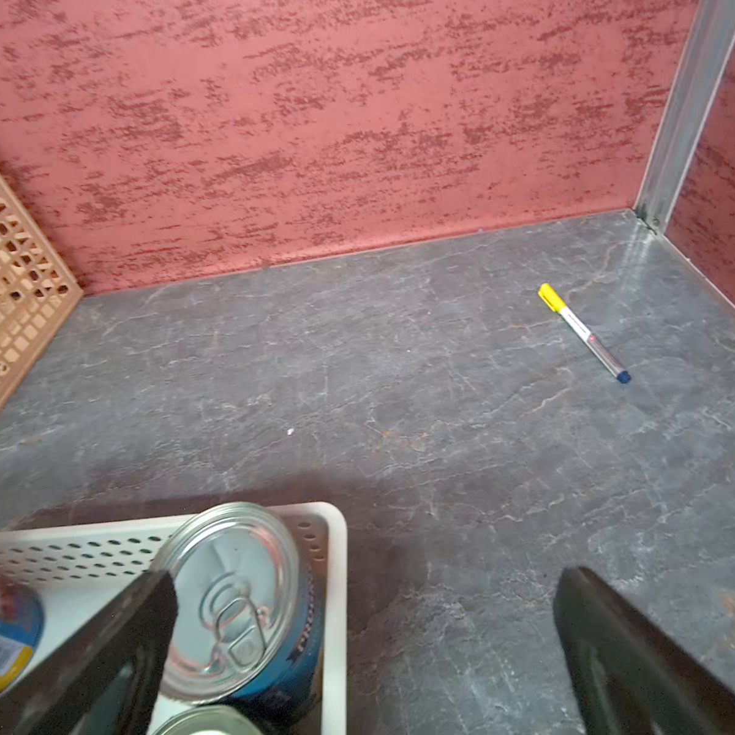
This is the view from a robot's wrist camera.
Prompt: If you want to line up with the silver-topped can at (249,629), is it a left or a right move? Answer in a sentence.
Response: With respect to the fingers, the silver-topped can at (249,629) is located on the left.

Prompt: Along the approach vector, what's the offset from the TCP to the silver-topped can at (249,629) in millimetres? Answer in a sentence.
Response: Moving straight along its axis, the tool tip reaches the level of the silver-topped can at (249,629) after 57 mm.

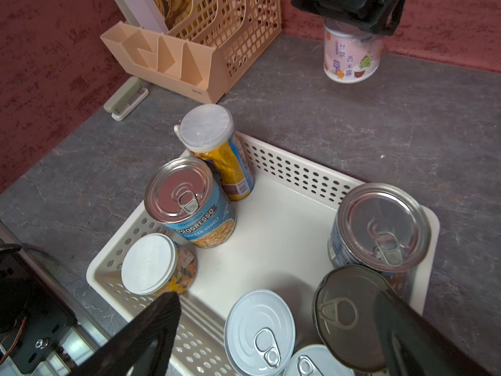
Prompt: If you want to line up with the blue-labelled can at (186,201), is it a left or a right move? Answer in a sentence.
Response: With respect to the fingers, the blue-labelled can at (186,201) is located on the left.

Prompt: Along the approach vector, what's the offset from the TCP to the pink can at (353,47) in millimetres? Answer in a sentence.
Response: Moving straight along its axis, the tool tip reaches the level of the pink can at (353,47) after 259 mm.

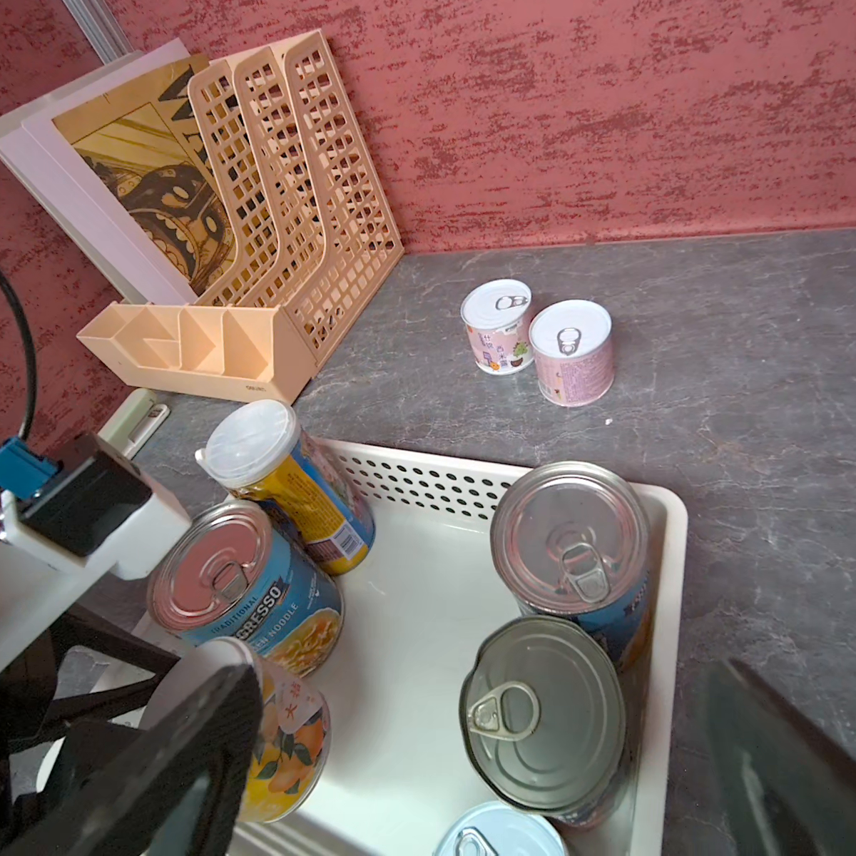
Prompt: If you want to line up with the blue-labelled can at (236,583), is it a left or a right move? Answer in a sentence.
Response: With respect to the fingers, the blue-labelled can at (236,583) is located on the left.

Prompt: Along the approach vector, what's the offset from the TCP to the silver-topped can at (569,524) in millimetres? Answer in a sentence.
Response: Moving straight along its axis, the tool tip reaches the level of the silver-topped can at (569,524) after 152 mm.

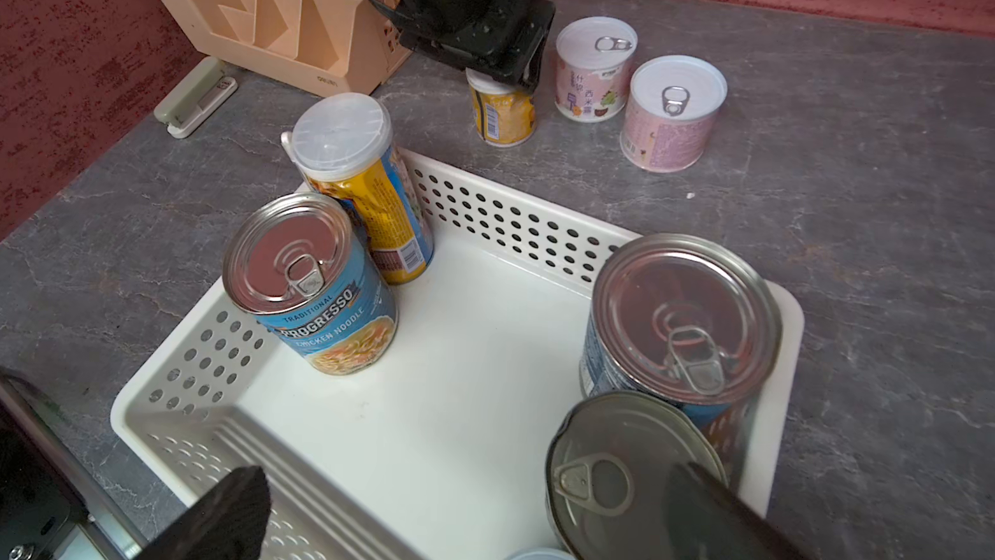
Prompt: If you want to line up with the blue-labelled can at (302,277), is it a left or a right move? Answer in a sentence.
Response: With respect to the fingers, the blue-labelled can at (302,277) is located on the left.

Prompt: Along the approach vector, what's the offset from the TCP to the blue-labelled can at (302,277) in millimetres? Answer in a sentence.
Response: Moving straight along its axis, the tool tip reaches the level of the blue-labelled can at (302,277) after 166 mm.

